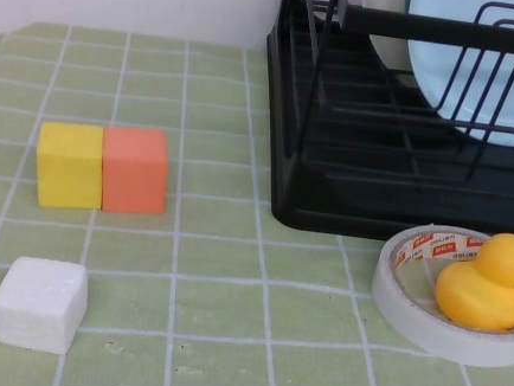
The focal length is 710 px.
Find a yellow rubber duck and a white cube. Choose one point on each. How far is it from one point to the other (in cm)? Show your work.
Yellow rubber duck: at (480, 293), depth ≈ 36.4 cm
White cube: at (40, 296), depth ≈ 32.0 cm
Gap across the image ≈ 21.1 cm
Depth gap = 36.4 − 32.0 = 4.4 cm
Total distance = √(gap across the image² + depth gap²) = √(21.1² + 4.4²) = 21.6 cm
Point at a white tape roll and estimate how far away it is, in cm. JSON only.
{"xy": [475, 347], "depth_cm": 34.9}
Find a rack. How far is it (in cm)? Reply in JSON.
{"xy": [370, 163], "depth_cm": 45.1}
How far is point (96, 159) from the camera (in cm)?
39.6
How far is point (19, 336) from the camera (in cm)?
32.4
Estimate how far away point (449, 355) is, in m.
0.35
